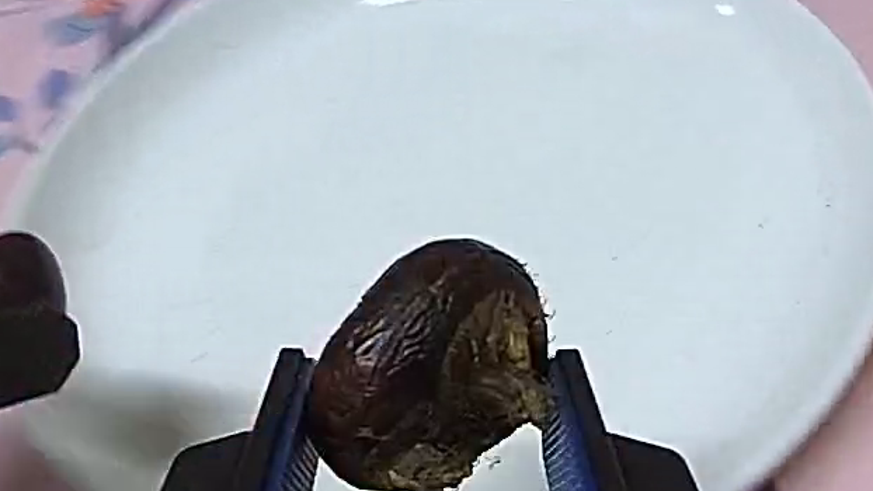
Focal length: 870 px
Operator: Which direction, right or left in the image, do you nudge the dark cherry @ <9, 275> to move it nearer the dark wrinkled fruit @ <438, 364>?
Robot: right
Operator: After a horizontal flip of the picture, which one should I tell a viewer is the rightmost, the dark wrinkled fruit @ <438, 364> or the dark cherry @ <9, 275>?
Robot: the dark cherry
